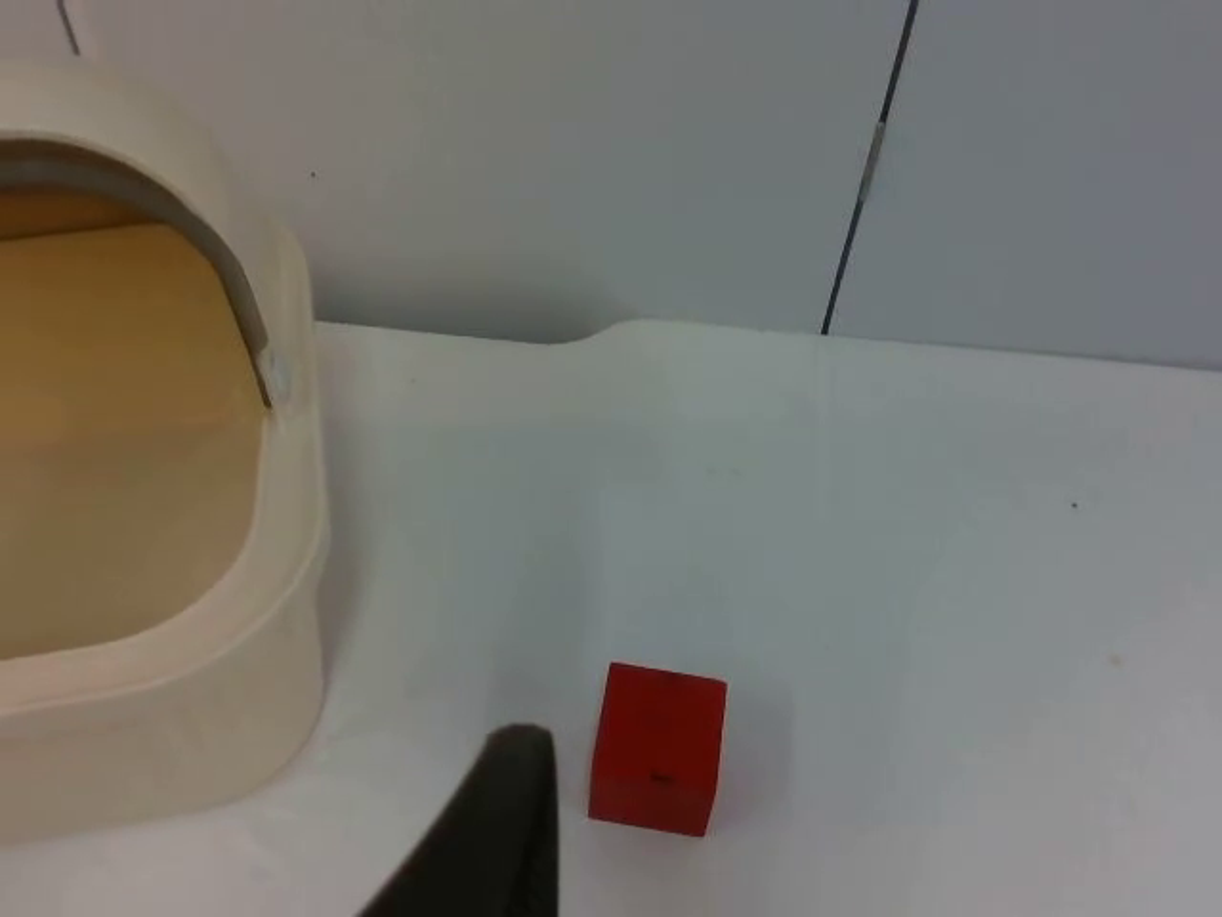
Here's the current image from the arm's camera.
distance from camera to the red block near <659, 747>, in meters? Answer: 0.463
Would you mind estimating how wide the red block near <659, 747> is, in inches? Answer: 2.0
